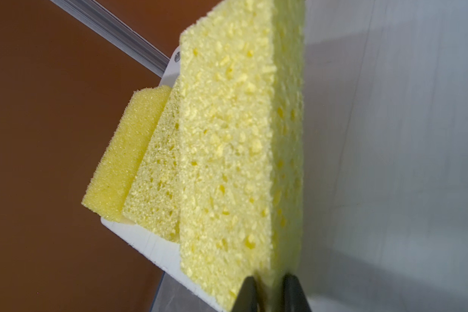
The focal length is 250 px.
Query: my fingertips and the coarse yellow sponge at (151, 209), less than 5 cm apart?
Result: nope
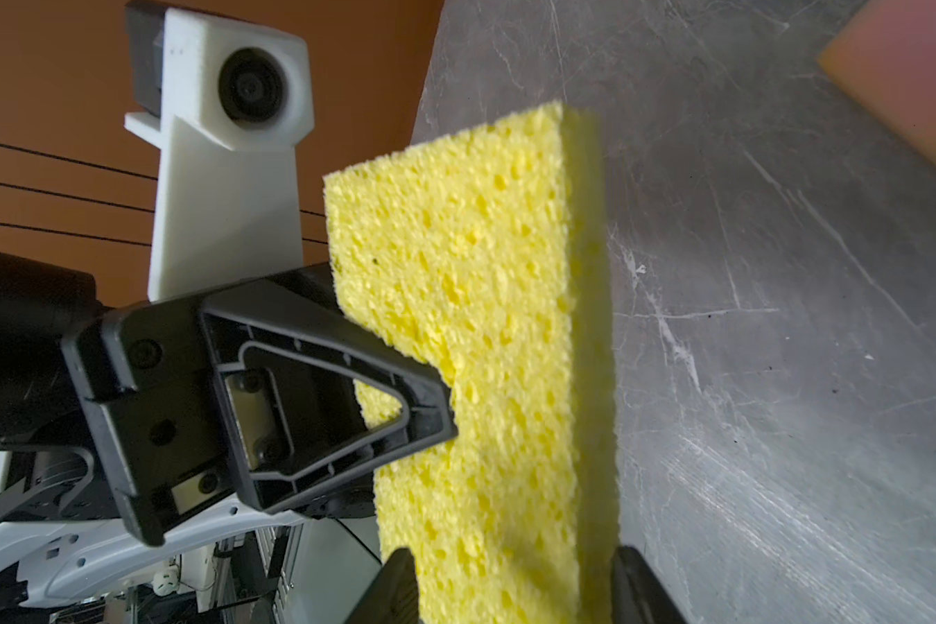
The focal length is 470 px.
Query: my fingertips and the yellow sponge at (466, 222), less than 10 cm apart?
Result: yep
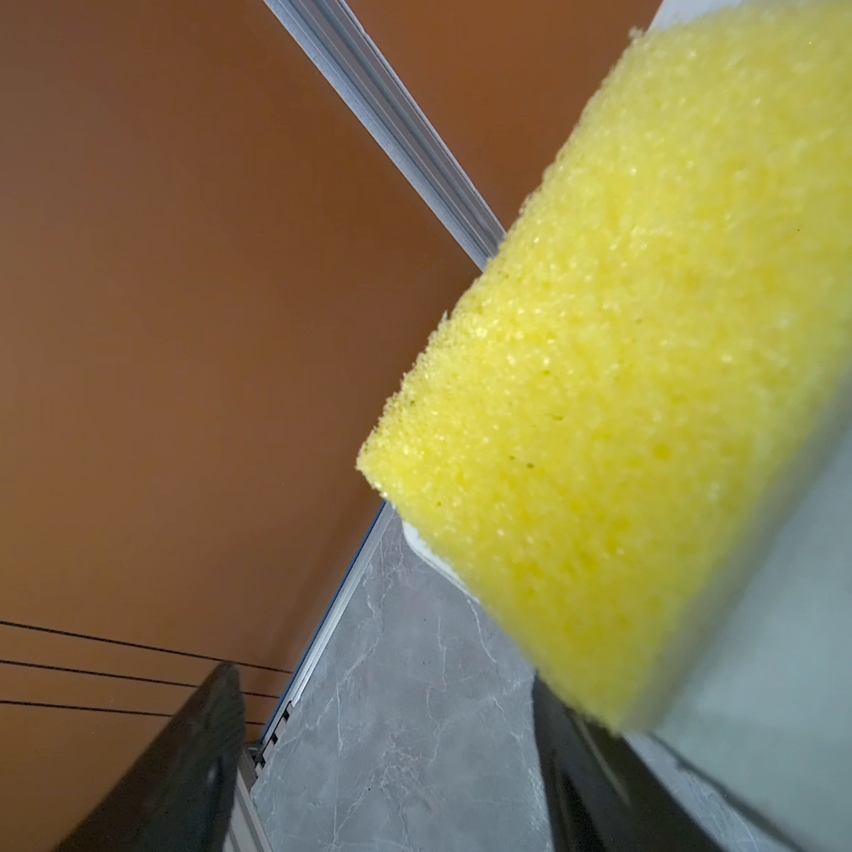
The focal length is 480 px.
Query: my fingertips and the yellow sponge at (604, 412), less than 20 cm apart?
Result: yep
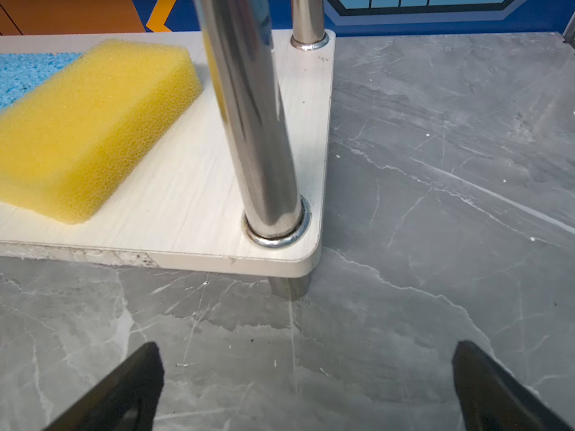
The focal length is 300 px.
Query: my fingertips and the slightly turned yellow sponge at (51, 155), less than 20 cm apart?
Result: yep
